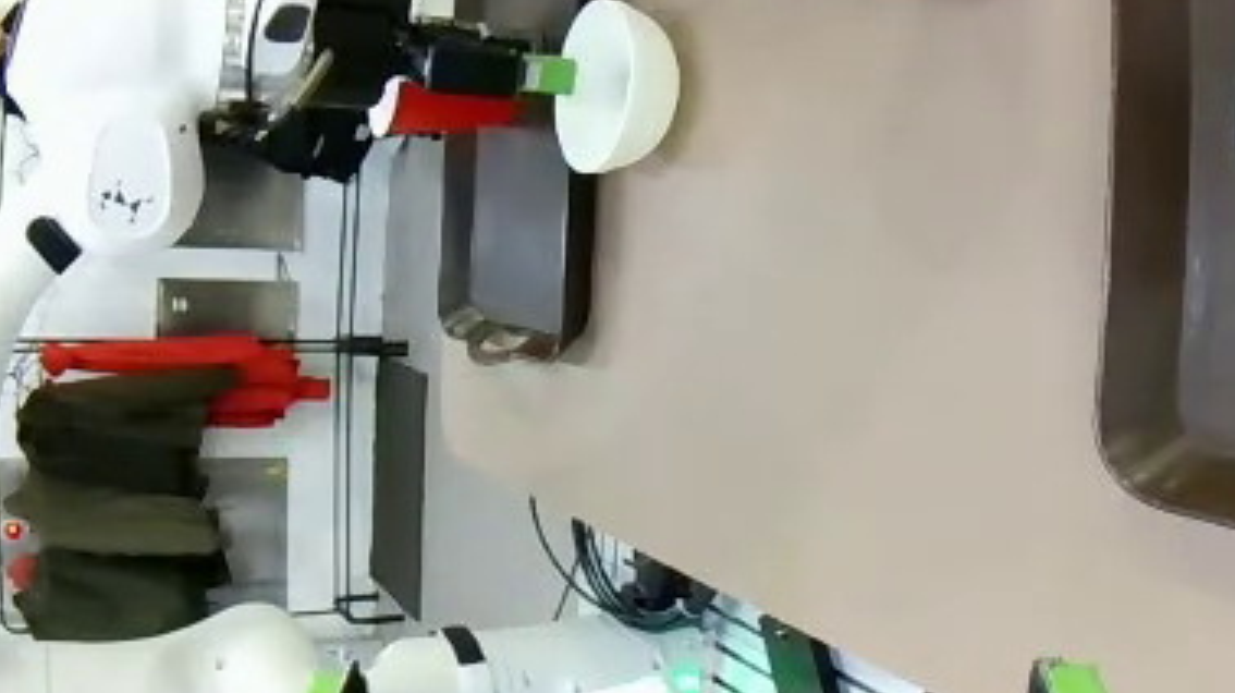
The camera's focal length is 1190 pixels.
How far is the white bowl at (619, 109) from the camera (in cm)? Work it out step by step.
Real span: about 10.3 cm
Edges: (617, 1), (617, 168)
Span in the image = 168 - 1 = 167 px
Distance = focal length * real span / span in the image = 1190 * 10.3 / 167 = 73.4 cm
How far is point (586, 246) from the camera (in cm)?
84.0
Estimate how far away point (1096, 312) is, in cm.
45.2
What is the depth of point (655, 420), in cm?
76.7
